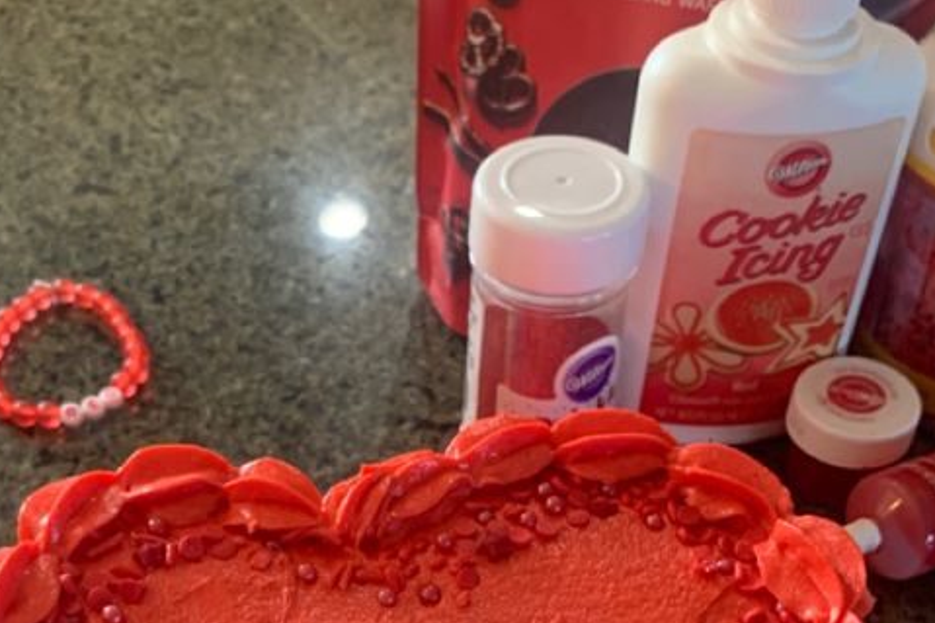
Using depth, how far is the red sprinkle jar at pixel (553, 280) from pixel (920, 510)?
13.2 cm

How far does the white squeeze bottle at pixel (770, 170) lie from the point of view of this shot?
66.8 cm

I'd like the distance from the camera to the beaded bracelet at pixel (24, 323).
80.2 cm

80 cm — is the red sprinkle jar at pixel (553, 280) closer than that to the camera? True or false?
true

